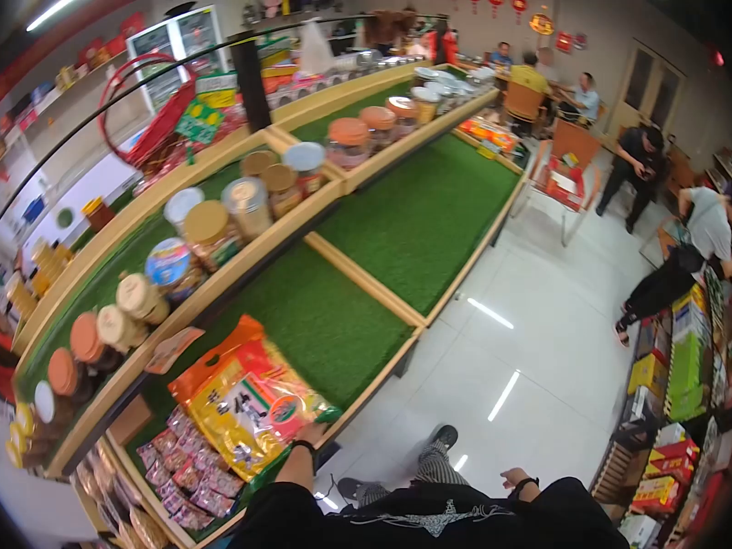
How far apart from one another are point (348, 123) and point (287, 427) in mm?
831

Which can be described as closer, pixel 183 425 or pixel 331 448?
pixel 183 425

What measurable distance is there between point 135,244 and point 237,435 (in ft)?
1.965

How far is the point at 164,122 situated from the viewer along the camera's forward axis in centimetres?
60.1

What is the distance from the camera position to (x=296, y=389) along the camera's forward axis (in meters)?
0.749

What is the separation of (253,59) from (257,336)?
835 millimetres

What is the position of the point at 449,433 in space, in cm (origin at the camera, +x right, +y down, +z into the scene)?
(40.7, 77.2, 115.8)

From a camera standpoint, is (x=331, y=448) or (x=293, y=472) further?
(x=331, y=448)

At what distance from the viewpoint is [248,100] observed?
643 mm

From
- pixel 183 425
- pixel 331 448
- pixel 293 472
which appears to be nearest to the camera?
pixel 293 472

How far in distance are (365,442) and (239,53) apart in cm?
167.3

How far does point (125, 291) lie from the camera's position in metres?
0.341

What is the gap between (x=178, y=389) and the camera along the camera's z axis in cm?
70.7

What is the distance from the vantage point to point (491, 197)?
132.2cm

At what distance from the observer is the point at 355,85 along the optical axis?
905 mm

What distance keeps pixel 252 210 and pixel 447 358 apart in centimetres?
140.6

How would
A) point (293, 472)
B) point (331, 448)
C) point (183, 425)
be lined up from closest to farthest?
1. point (293, 472)
2. point (183, 425)
3. point (331, 448)

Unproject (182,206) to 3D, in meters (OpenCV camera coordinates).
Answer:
(-0.383, -0.139, 0.481)

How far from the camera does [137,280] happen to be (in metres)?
0.362

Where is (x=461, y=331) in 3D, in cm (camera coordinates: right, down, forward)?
(58.4, 34.7, 162.0)

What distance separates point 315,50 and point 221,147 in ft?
1.358

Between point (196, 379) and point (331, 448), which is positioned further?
point (331, 448)

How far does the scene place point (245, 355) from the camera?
790 mm
